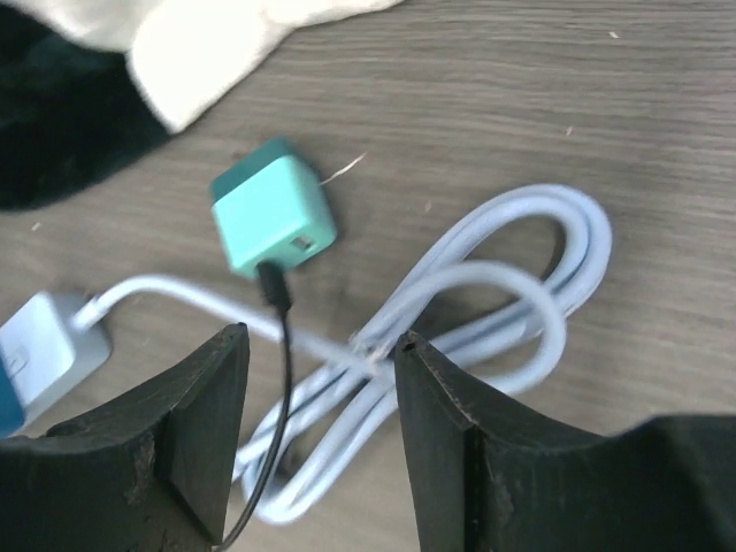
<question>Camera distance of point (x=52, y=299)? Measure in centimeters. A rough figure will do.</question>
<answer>24cm</answer>
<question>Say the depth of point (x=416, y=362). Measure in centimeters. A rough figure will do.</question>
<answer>12cm</answer>
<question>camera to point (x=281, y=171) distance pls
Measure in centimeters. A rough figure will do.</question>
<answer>19cm</answer>
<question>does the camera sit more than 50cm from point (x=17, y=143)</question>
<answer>no</answer>
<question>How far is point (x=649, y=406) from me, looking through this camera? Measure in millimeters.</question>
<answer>180mm</answer>
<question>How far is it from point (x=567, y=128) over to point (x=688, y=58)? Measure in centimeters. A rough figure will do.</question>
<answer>4cm</answer>
